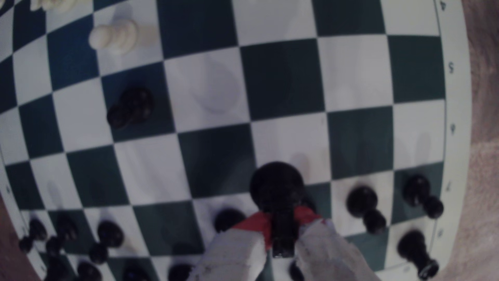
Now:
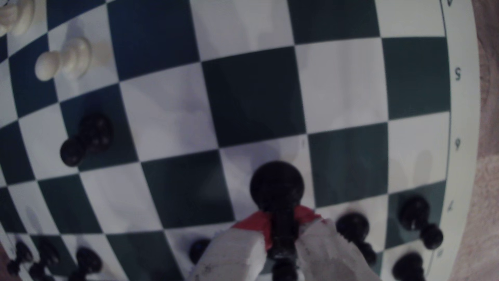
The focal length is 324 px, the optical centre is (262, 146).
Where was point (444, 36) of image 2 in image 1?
[439, 35]
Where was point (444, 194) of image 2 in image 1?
[442, 175]
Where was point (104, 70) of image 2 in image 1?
[149, 49]
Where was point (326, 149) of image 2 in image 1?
[341, 127]
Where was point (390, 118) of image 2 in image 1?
[394, 102]
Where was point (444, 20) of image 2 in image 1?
[438, 22]
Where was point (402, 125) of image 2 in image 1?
[405, 109]
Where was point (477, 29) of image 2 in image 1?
[468, 30]
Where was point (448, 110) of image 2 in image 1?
[443, 98]
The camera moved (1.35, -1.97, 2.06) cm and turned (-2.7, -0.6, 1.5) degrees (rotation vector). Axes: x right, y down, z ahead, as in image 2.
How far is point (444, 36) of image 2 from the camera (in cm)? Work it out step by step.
In image 1: (439, 35)
Lens distortion: too large to triangulate
Estimated depth ≈ 12.0 cm
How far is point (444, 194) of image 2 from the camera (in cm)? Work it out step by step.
In image 1: (442, 175)
Lens distortion: too large to triangulate
Estimated depth ≈ 14.9 cm
